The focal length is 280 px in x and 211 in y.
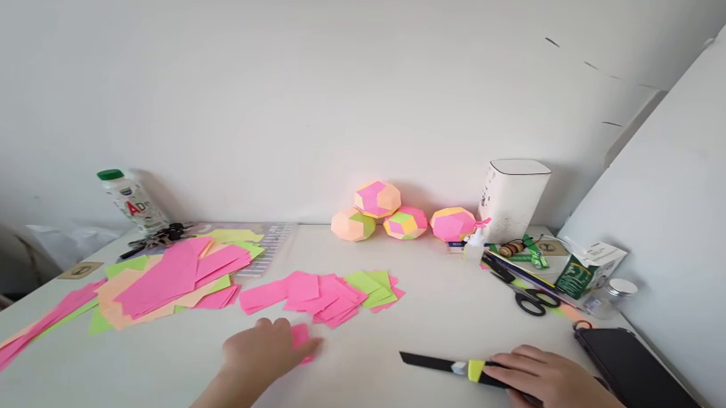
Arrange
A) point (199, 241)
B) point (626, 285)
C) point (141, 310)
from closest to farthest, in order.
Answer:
point (626, 285) < point (141, 310) < point (199, 241)

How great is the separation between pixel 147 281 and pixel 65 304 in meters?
0.121

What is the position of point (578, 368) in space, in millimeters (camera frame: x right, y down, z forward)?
(219, 222, 264)

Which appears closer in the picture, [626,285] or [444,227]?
[626,285]

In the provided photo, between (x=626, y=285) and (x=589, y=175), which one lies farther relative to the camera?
(x=589, y=175)

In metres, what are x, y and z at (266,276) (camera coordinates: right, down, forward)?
(-0.178, 0.181, 0.527)

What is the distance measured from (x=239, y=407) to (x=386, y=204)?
401mm

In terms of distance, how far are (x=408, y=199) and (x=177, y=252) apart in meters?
0.518

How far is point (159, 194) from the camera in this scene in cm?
70.7

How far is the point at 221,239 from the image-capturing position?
25.76 inches

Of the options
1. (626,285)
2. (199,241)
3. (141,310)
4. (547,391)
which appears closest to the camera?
(547,391)

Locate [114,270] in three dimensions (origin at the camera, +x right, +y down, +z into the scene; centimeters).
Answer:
(-49.3, 17.8, 58.2)

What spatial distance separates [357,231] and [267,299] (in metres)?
0.227

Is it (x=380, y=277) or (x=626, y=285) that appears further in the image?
(x=380, y=277)

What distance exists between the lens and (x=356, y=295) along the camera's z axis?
45.9 cm

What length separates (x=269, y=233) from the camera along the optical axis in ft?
2.206

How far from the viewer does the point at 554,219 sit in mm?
603

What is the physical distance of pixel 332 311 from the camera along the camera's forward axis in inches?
17.10

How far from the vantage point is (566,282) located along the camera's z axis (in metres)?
0.429

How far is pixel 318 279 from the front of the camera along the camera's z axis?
50.7 cm

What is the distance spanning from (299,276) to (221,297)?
135 mm

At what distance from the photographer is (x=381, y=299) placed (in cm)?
45.4

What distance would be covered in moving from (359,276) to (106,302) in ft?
1.441
